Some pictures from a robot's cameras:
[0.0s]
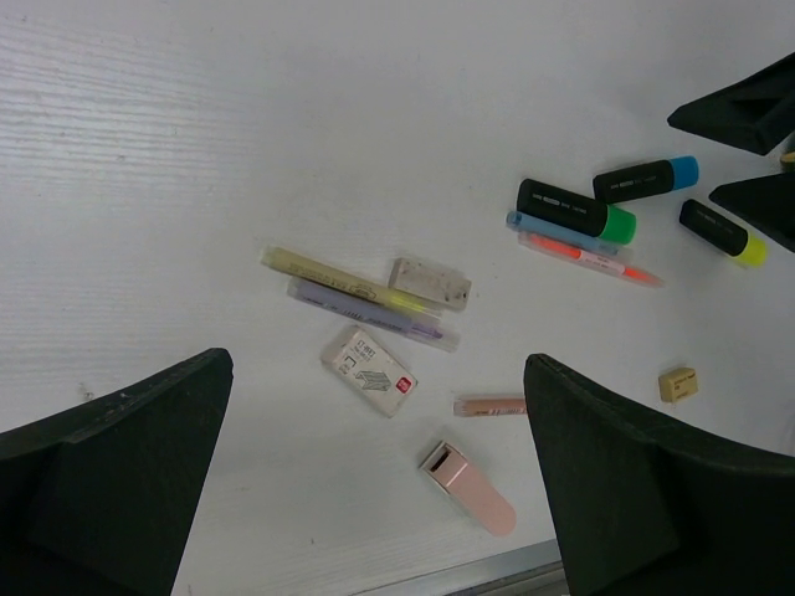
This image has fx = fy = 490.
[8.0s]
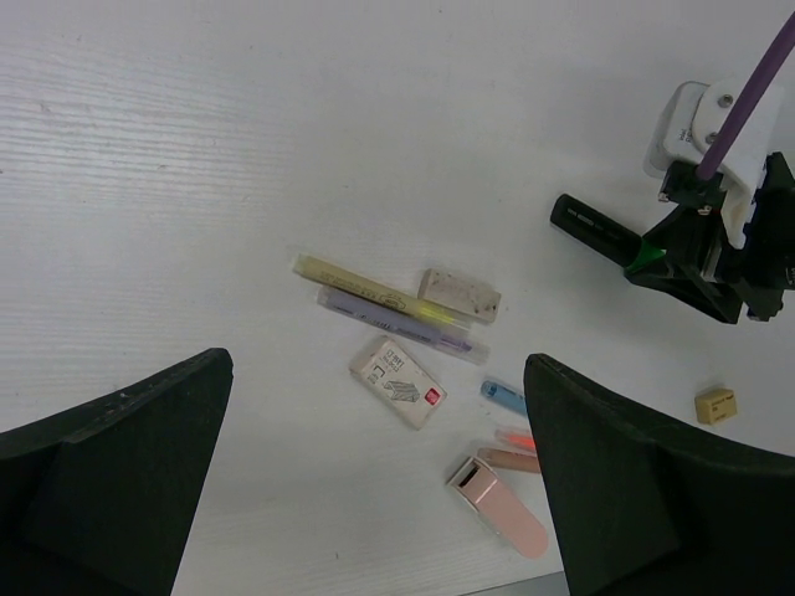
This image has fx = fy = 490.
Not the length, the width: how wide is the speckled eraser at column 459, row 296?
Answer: 23 mm.
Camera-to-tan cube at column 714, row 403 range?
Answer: 397 mm.
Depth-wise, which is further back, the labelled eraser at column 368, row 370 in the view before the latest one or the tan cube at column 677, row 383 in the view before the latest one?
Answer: The tan cube.
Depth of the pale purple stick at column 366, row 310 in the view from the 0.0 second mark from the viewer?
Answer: 299 mm.
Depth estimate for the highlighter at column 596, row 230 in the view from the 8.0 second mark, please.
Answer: 348 mm.
